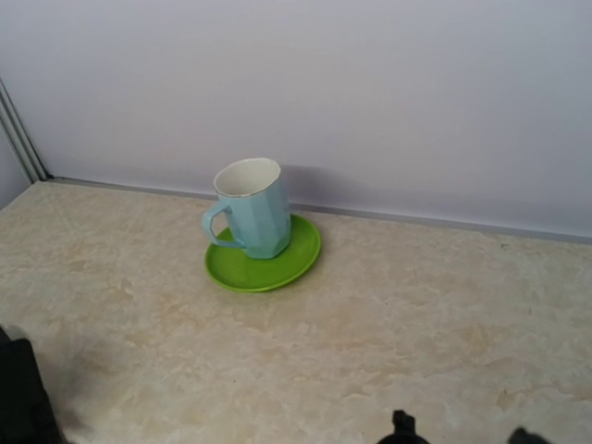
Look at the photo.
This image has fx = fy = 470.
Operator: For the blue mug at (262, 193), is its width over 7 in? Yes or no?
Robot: No
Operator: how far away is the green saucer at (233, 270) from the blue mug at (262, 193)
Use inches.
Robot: roughly 4.8 in
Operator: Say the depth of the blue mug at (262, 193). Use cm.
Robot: Roughly 52.7 cm from the viewpoint.
